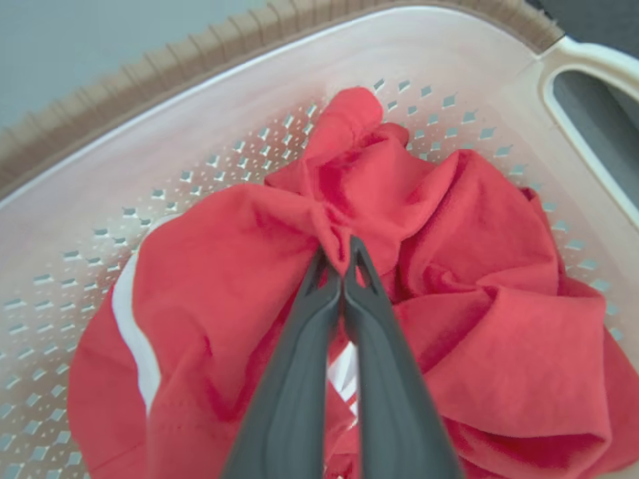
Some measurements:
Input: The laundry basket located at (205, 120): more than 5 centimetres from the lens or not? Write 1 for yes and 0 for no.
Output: 1
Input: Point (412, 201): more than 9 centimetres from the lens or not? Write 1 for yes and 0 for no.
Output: 1
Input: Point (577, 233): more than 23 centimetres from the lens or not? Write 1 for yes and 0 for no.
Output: 0
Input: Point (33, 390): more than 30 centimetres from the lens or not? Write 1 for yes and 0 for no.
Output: 0
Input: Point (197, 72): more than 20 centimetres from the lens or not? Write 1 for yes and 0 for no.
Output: 0
